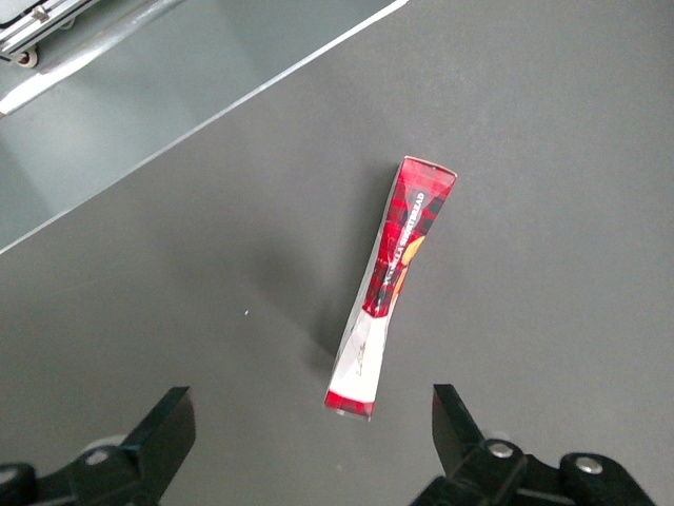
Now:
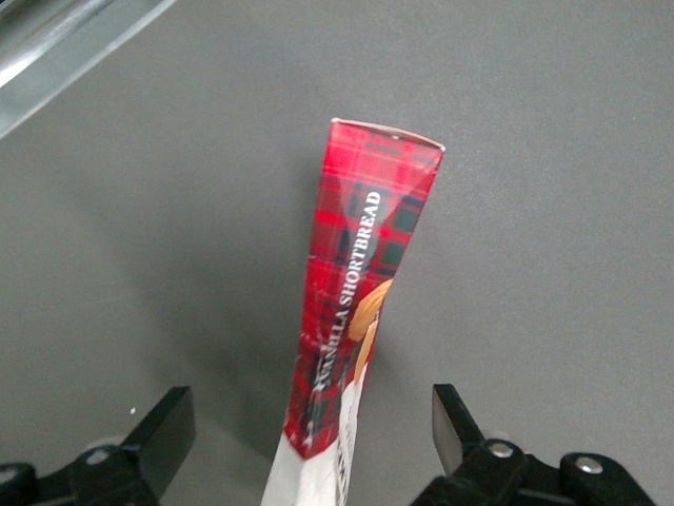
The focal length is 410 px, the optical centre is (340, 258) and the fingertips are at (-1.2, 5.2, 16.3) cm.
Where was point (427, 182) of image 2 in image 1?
[447, 191]
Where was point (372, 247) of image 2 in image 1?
[417, 219]
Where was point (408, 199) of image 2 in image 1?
[436, 198]
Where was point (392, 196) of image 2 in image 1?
[429, 196]
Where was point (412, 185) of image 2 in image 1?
[439, 191]
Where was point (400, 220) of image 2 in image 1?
[432, 208]
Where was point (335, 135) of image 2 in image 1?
[405, 164]
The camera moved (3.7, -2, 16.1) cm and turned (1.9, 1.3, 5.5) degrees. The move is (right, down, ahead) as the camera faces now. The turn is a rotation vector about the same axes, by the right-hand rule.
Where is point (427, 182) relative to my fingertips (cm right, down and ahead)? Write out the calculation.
Same point in image 1: (447, 191)
Lens distortion: small, but the parallax is too slight for a reliable depth
Depth by eye ≈ 14.8 cm
Right of the camera = (x − centre x) × depth / focal length = (427 − 340) × 14.8 / 410 = 3.1 cm
Down from the camera = (y − centre y) × depth / focal length = (182 − 258) × 14.8 / 410 = -2.7 cm
From the fingertips = (right, down, depth) − fingertips = (3.1, -2.7, 14.8) − (-1.2, 5.2, 16.3) = (4.3, -7.9, -1.5) cm
Is that point where the fingertips would close? no
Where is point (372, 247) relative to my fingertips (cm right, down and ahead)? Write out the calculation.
Same point in image 1: (417, 219)
Lens distortion: small
Without the rotation = (417, 219) rotated by (-1.9, -1.3, -5.5) degrees = (404, 226)
Parallax in x = 404 − 372 = 32 px
Pixels from centre = 404 − 340 = 64 px
Depth = (focal length × move right − pixels from centre × move ahead) / parallax = (410 × 3.7 − 64 × 16.1) / 32 = (1517 − 1030.4) / 32 = 486.6 / 32 = 15.2 cm
Right of the camera = (x − centre x) × depth / focal length = (372 − 340) × 15.2 / 410 = 1.2 cm
Down from the camera = (y − centre y) × depth / focal length = (247 − 258) × 15.2 / 410 = -0.4 cm
From the fingertips = (right, down, depth) − fingertips = (1.2, -0.4, 15.2) − (-1.2, 5.2, 16.3) = (2.4, -5.6, -1.1) cm
Is that point where the fingertips would close? no
